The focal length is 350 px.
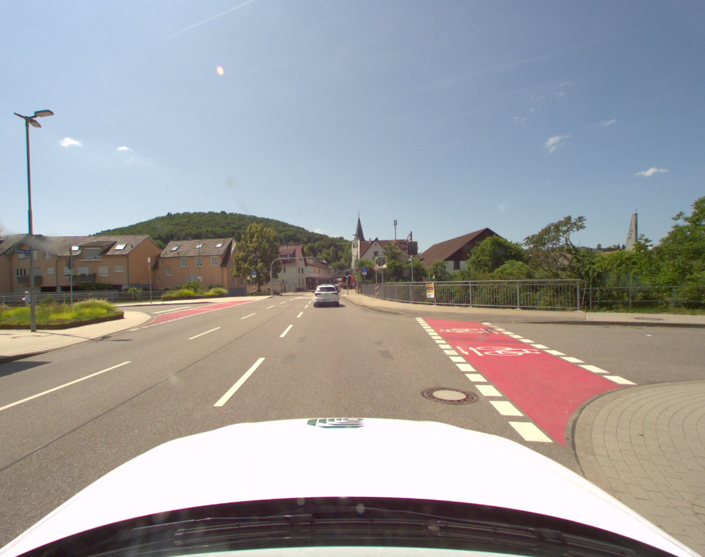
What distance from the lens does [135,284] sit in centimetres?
5070

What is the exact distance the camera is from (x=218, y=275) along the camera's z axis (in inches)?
2109

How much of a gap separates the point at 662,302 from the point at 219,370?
17888 millimetres

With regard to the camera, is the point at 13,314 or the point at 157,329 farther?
the point at 13,314

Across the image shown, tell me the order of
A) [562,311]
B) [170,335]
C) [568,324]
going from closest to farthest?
[170,335]
[568,324]
[562,311]

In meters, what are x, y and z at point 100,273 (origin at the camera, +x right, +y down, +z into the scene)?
(-37.68, -0.79, 48.94)

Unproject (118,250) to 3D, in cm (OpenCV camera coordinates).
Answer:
(-3506, -411, 4933)

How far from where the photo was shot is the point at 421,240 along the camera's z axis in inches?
837

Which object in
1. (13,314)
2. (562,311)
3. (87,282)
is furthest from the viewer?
(87,282)

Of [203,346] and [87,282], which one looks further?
[87,282]

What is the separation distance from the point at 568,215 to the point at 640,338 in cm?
893

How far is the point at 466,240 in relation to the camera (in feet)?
192

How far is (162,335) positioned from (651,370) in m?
12.6

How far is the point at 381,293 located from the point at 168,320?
1720 centimetres

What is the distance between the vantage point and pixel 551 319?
12743 mm

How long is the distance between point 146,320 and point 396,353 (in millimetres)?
13951

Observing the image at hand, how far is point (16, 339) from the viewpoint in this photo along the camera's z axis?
1061 centimetres

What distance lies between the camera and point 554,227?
54.3 ft

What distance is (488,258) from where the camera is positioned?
4223cm

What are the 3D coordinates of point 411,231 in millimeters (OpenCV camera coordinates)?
(3512, -2833, 21598)

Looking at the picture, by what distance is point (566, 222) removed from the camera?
16.3 metres

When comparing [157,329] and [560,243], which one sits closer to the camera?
[157,329]

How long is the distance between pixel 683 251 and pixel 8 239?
8838 cm
